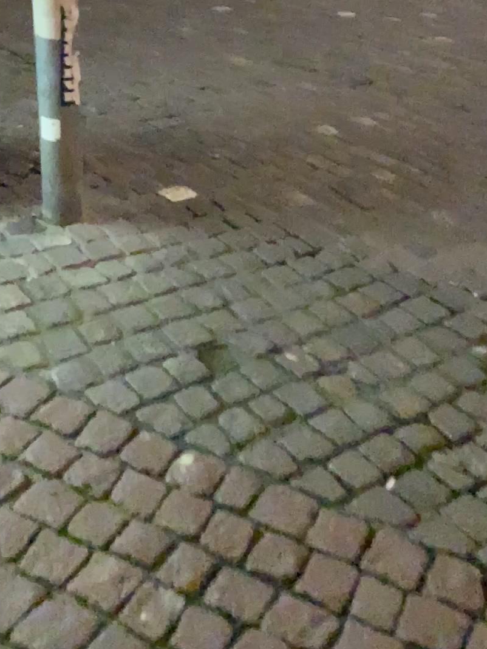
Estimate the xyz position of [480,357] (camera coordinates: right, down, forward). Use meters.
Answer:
(0.58, 0.08, 2.34)

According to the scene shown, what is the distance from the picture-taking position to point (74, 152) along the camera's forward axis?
3044 mm

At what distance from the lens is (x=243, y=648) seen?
60.7 inches

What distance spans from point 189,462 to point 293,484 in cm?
21

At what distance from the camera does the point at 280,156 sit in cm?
332

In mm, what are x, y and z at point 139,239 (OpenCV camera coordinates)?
(-292, -239, 2675)

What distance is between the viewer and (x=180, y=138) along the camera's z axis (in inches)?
133

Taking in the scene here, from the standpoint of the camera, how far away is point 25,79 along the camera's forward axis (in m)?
3.80

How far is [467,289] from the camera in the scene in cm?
263

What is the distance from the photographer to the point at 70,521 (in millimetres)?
1731

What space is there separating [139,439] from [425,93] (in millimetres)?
2649

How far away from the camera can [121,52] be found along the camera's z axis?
13.8ft

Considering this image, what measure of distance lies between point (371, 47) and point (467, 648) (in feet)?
11.6

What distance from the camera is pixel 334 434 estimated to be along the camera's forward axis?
2025mm

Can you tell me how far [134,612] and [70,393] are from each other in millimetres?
590

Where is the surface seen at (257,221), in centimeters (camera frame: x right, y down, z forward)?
(4, -31, 286)
